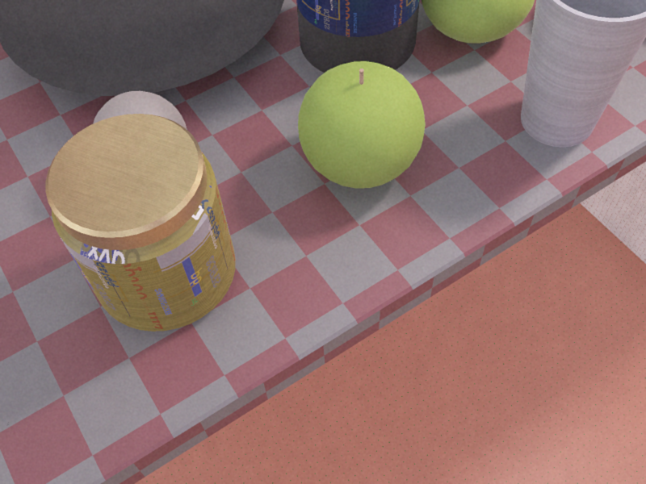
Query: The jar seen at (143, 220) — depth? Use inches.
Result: 14
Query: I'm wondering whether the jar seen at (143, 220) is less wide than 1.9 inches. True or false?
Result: false
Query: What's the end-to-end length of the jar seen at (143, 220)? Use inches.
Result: 5
